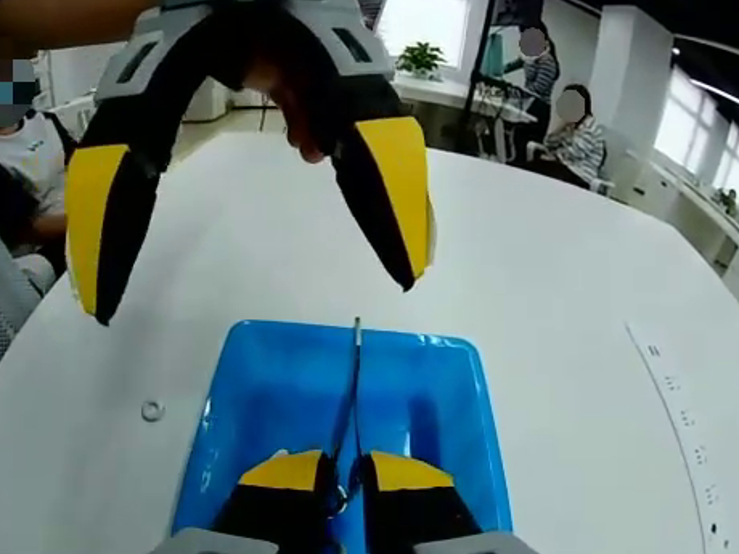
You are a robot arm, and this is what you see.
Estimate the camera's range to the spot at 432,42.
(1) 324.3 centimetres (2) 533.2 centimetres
(1)

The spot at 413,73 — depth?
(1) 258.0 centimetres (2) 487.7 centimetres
(1)

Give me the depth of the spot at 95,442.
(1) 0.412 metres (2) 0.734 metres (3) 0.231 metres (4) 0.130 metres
(4)

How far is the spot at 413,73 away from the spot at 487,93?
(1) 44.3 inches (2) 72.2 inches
(1)

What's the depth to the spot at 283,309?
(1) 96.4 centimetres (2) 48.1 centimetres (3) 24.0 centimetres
(3)

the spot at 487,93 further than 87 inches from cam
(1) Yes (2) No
(2)

